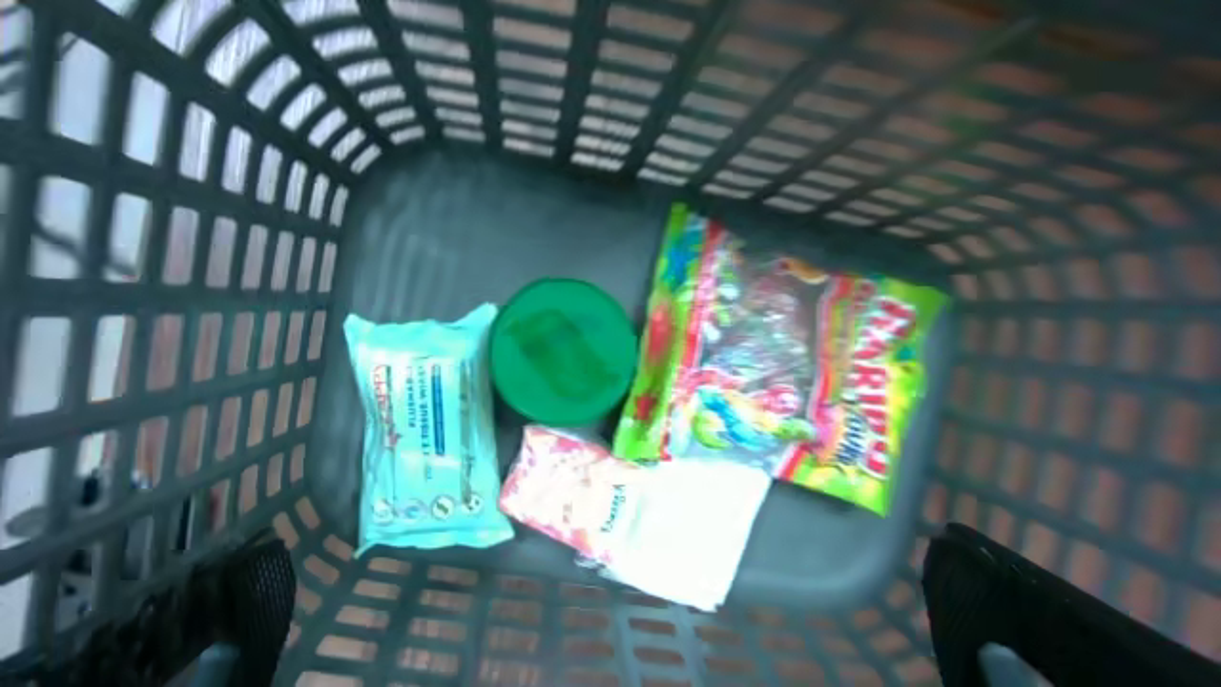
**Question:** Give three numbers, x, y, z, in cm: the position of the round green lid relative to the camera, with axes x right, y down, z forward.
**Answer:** -2.2, 0.4, 27.8

